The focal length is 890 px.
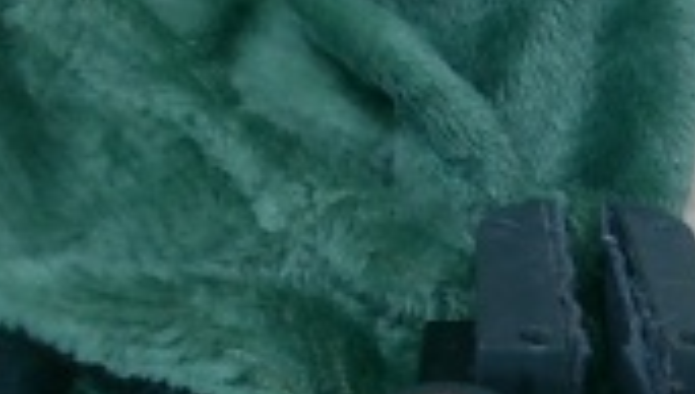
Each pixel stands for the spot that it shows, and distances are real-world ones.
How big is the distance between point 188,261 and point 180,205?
14mm

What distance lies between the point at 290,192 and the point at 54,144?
53mm

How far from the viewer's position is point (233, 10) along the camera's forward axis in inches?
5.60

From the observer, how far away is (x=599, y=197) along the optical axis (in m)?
0.10

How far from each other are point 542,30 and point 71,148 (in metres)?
0.07

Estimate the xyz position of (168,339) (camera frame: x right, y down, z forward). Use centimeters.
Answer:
(-1.6, 1.3, 8.5)

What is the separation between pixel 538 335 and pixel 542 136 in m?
0.03

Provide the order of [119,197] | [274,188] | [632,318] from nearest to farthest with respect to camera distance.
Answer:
[632,318] → [274,188] → [119,197]

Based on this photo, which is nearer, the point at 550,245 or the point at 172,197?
the point at 550,245

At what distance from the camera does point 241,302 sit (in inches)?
3.40

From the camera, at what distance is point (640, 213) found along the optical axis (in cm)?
9.0

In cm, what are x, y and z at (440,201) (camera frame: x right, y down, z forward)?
(1.0, 0.0, 9.6)

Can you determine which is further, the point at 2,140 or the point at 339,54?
the point at 2,140

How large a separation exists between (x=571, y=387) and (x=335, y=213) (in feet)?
0.11

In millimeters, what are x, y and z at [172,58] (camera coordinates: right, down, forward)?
(-25, -20, 136)

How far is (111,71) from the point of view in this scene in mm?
140

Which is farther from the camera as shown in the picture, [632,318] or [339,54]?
[339,54]

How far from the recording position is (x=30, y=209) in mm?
131

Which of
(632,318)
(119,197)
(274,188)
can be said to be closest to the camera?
(632,318)

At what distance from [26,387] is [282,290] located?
0.03 m

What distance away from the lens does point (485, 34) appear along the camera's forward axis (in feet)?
0.34

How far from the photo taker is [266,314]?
0.280 ft

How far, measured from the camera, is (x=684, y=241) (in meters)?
0.08
